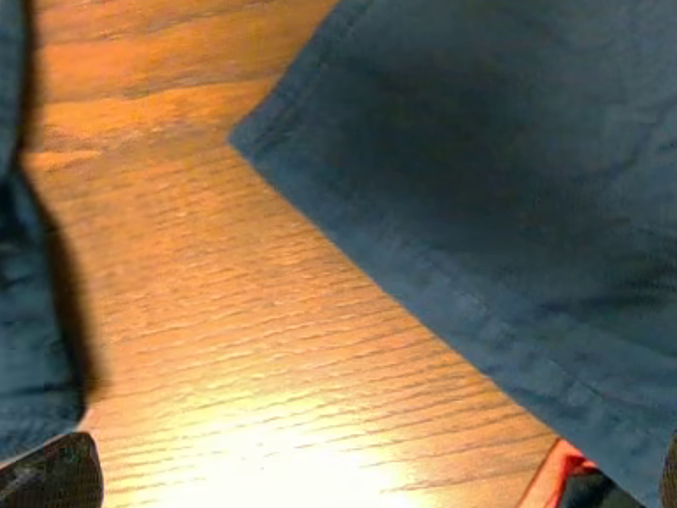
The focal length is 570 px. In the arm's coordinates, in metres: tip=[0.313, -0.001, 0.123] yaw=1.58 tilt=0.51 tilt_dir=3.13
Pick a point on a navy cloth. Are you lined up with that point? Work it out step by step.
Navy cloth: pixel (605, 146)
Spot straight below the gripper: (375, 384)
Offset right in the picture ≈ 0.092 m
Offset up in the picture ≈ 0.095 m
Picture right, in the arm's axes = (cos(yaw), sin(yaw)) = (cos(1.58), sin(1.58)) = (-0.009, 1.000)
Picture up, in the arm's axes = (-sin(yaw), cos(yaw)) = (-1.000, -0.009)
Move = offset right × picture right + offset up × picture up = 0.092 × (-0.009, 1.000) + 0.095 × (-1.000, -0.009) = (-0.096, 0.091) m
Target = tip + move = (0.313, -0.001) + (-0.096, 0.091) = (0.217, 0.090) m
Distance to move = √((-0.096)² + 0.091²) = 0.132 m
Lined up (within 0.02 m)? 0.132 ≥ 0.02, so no
